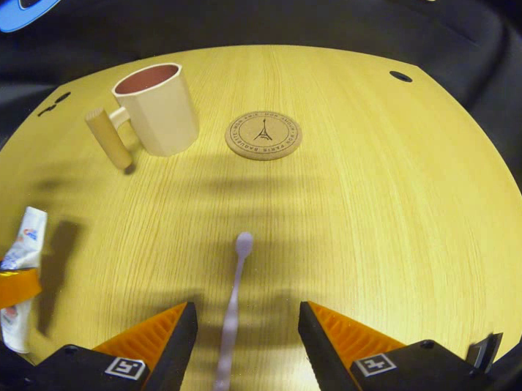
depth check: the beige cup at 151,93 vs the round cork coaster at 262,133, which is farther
The round cork coaster
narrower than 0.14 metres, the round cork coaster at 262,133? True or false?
True
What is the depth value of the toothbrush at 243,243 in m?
Approximately 0.199 metres
